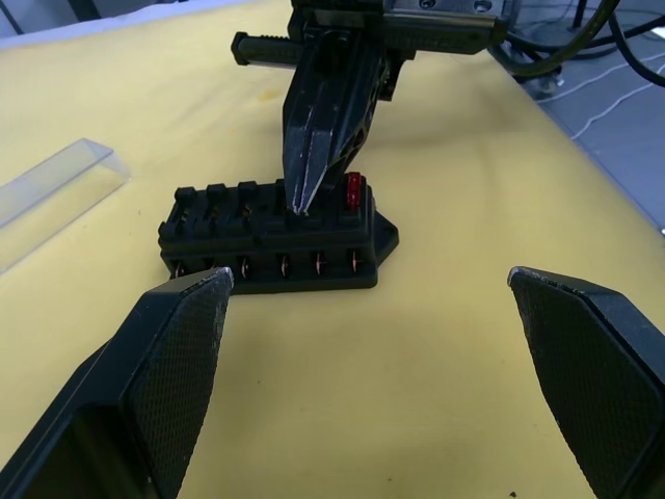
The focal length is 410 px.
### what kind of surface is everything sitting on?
it's all on a flat, pale yellow tabletop.

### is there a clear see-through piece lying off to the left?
yes, a clear plastic-looking piece is lying on the left side.

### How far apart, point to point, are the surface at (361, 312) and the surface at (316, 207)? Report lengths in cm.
4.3 cm.

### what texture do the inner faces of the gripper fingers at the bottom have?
a fine, mesh-like texture

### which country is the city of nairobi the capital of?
nairobi is the capital of kenya.

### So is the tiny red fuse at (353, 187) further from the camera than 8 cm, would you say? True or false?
True.

